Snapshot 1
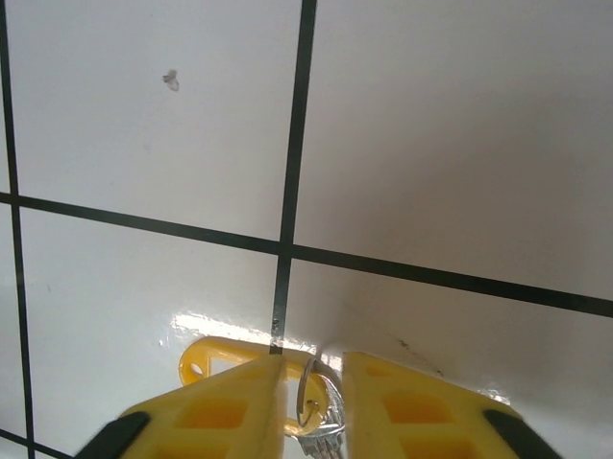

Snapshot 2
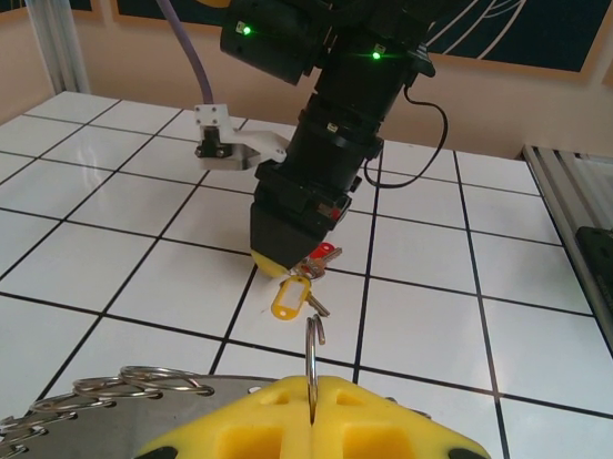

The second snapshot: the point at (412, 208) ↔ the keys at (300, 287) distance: 18.6 cm
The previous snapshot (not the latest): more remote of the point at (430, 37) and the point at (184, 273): the point at (184, 273)
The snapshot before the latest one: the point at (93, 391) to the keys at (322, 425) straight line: 8.7 cm
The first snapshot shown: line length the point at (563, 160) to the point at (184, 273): 10.3 cm
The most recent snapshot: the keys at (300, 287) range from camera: 37.7 cm
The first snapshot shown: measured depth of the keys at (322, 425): 11.0 cm
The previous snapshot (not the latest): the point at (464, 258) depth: 9.2 cm
